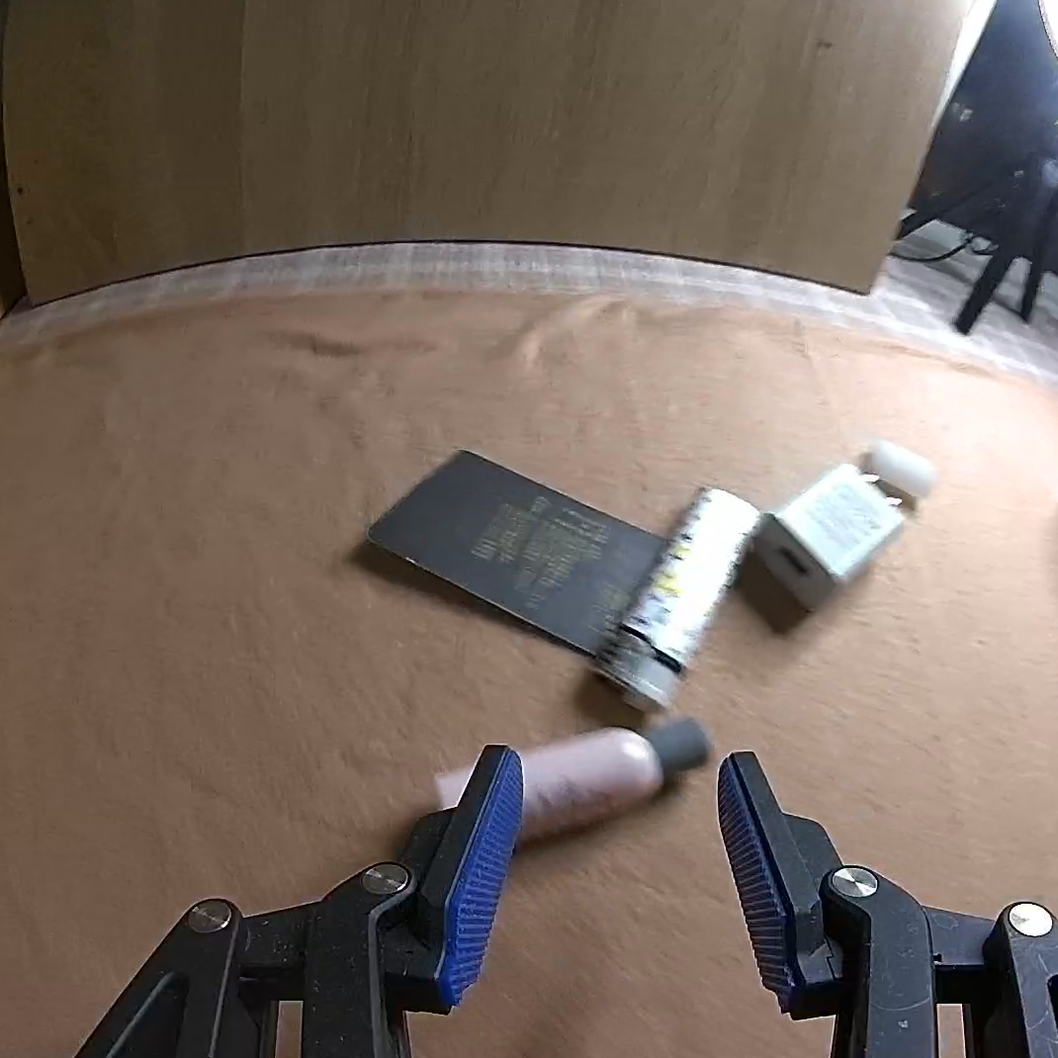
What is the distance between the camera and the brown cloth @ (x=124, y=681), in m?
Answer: 0.14 metres.
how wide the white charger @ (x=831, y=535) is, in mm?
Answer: 34 millimetres.
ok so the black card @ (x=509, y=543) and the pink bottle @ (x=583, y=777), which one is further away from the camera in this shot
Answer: The black card.
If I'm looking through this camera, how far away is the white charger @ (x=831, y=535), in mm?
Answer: 190 millimetres.
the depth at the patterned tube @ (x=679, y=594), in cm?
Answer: 18 centimetres.
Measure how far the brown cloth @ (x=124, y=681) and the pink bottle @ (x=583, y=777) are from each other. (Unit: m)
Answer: 0.15 metres.
